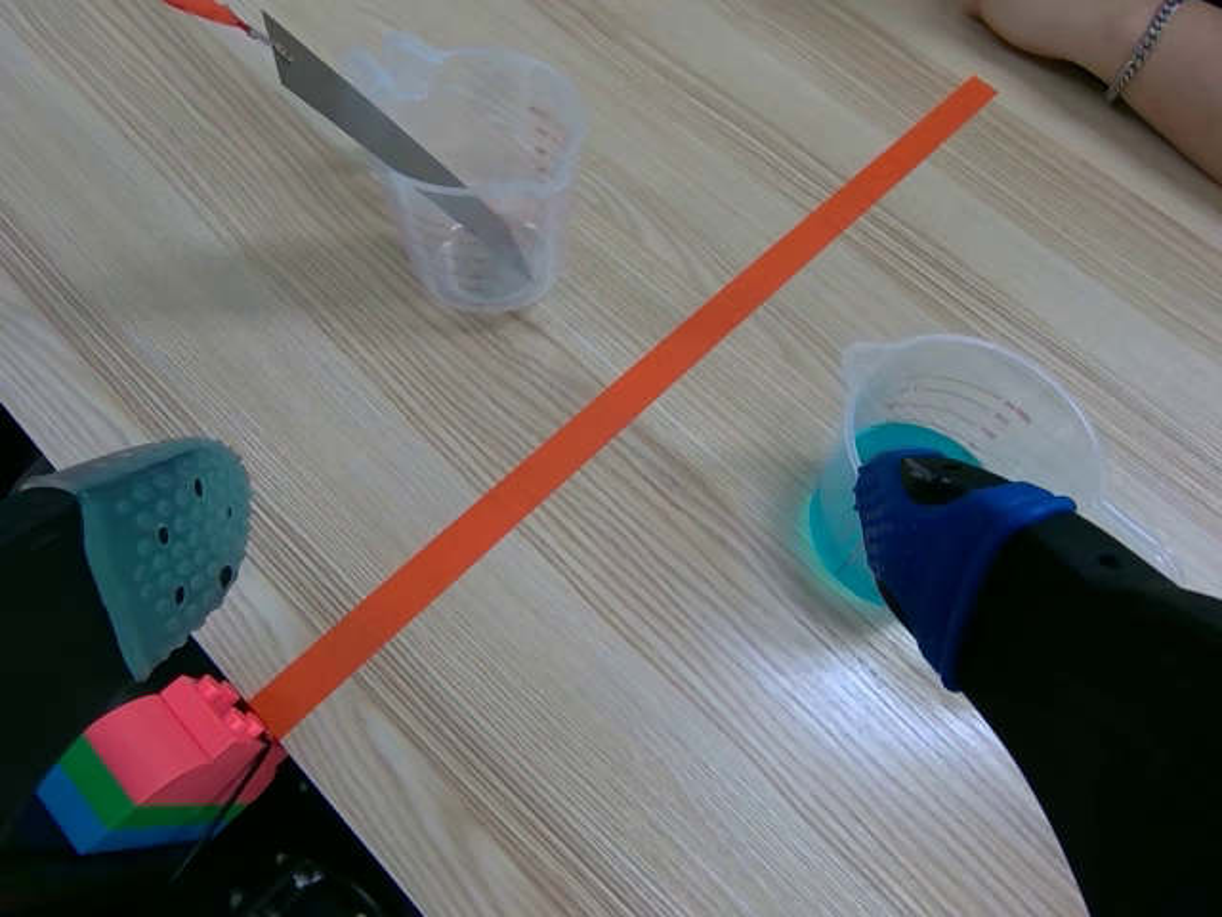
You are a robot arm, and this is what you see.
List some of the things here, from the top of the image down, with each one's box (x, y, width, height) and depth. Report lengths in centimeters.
1. silver chain bracelet: [1106, 0, 82, 103]; 42.6 cm
2. metal spatula: [263, 13, 268, 266]; 25.7 cm
3. orange tape strip: [252, 78, 743, 659]; 29.9 cm
4. blue liquid: [810, 422, 170, 182]; 30.7 cm

